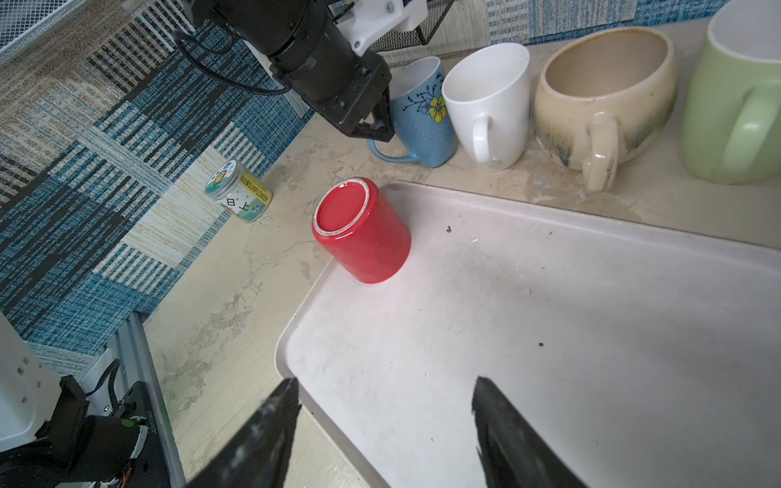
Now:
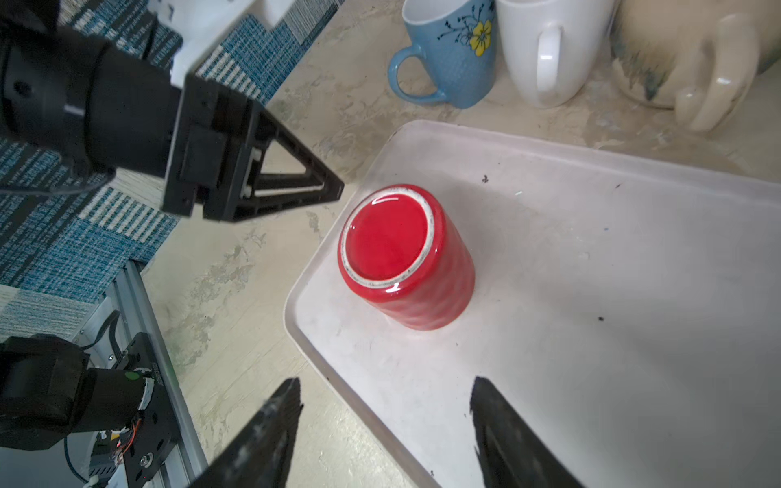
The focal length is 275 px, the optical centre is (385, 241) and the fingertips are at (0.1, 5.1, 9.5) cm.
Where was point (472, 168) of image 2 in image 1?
[439, 221]
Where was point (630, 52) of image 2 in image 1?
[544, 132]
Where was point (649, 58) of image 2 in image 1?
[556, 137]
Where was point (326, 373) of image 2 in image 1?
[310, 408]
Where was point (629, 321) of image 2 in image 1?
[562, 345]
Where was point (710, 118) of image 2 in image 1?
[597, 182]
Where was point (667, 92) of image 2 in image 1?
[575, 160]
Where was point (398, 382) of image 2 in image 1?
[375, 413]
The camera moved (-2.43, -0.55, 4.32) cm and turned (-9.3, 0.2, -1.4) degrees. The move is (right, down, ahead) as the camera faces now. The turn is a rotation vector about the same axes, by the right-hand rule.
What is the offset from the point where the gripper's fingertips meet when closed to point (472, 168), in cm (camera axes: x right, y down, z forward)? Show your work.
Same point in image 1: (439, 221)
Lens distortion: small
Without the rotation = (439, 221) rotated by (9.3, -0.2, 1.4) degrees = (440, 177)
Shift in x = 440 - 472 = -32 px
Pixels from centre = 440 - 385 = 55 px
Depth = (focal length * move right - pixels from centre * move ahead) / shift = (275 * (-2.43) - 55 * 4.32) / (-32) = (-668.25 - 237.6) / (-32) = -905.85 / (-32) = 28.3 cm
Right of the camera: about 9.0 cm
Down from the camera: about -7.0 cm
Offset = (right, down, depth) - fingertips = (9.0, -7.0, 28.3) - (0.1, 5.1, 9.5) = (8.9, -12.1, 18.8) cm
Would closing now pinch that exact spot? no
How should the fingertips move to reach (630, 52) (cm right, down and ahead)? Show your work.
Same point in image 1: (544, 132)
Lens distortion: small
Without the rotation = (544, 132) rotated by (9.3, -0.2, 1.4) degrees = (559, 81)
Shift in x = 559 - 630 = -71 px
Pixels from centre = 559 - 385 = 174 px
Depth = (focal length * move right - pixels from centre * move ahead) / shift = (275 * (-2.43) - 174 * 4.32) / (-71) = (-668.25 - 751.68) / (-71) = -1419.93 / (-71) = 20.0 cm
Right of the camera: about 17.9 cm
Down from the camera: about -12.9 cm
Offset = (right, down, depth) - fingertips = (17.9, -12.9, 20.0) - (0.1, 5.1, 9.5) = (17.8, -18.0, 10.5) cm
Would closing now pinch that exact spot? no
